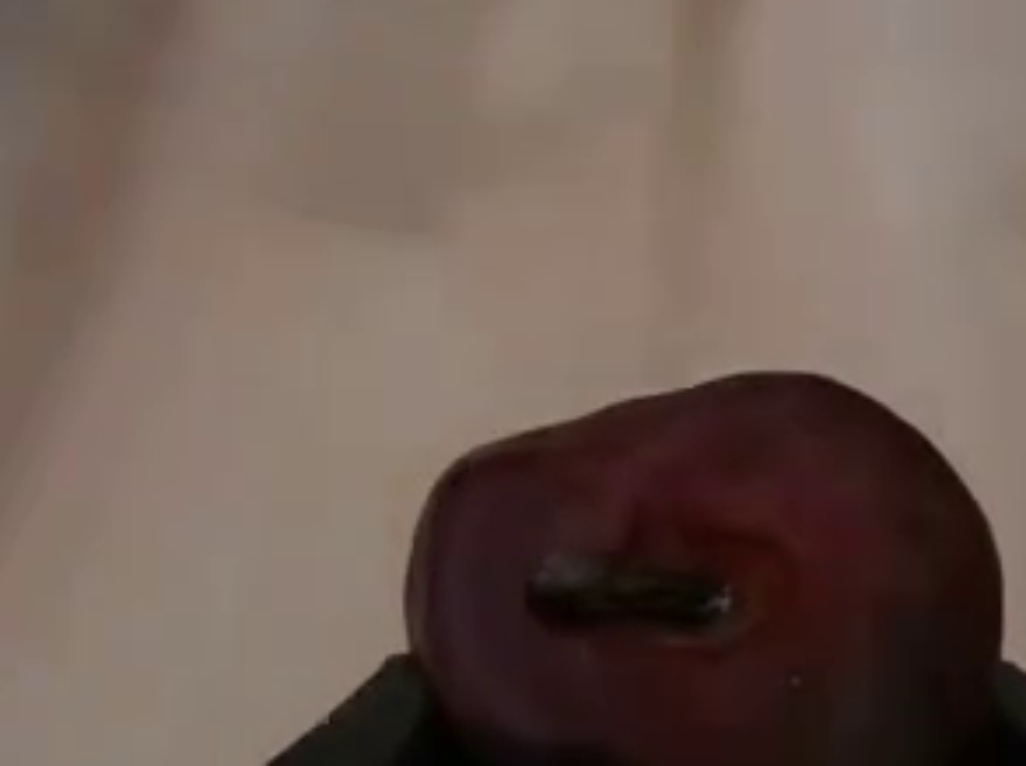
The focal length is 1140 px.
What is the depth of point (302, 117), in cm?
25.8
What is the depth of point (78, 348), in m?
0.224
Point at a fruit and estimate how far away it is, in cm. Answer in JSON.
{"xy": [705, 603], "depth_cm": 9.2}
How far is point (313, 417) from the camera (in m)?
0.218
